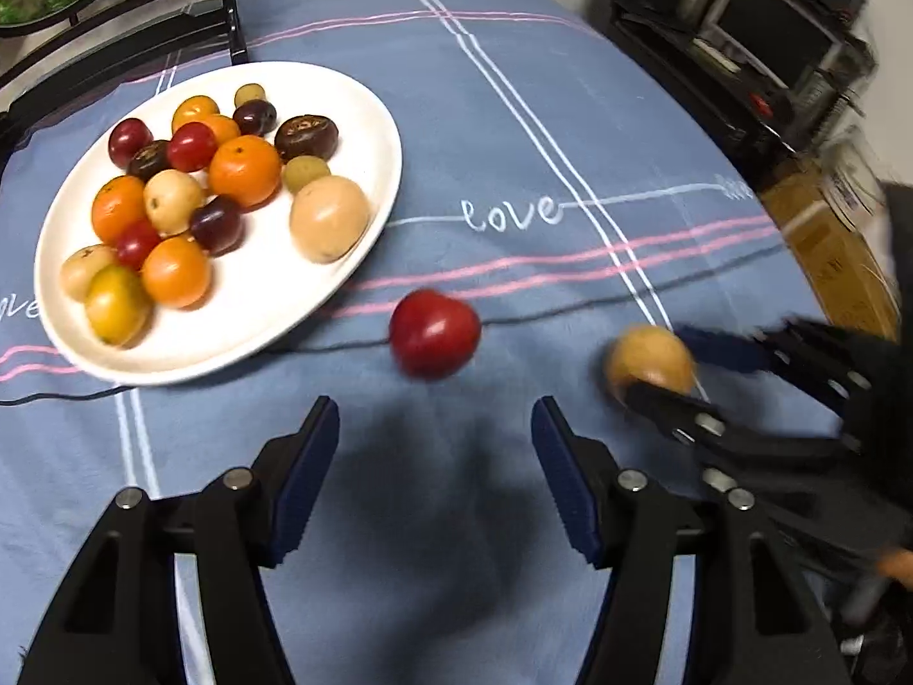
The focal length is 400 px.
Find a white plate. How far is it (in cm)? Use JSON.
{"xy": [268, 289], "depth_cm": 19.3}
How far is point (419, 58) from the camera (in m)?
0.307
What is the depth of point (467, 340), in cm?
16.5
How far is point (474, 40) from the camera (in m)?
0.327
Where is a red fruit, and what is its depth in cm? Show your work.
Position in the image: (432, 332)
Edges: (390, 320), (473, 353)
Size in pixels = √((473 − 390)² + (353 − 320)²) = 89 px
Actual size ≈ 3.9 cm
Distance from the camera = focal length × actual size / size in pixels = 400 × 3.9 / 89 = 17.5 cm
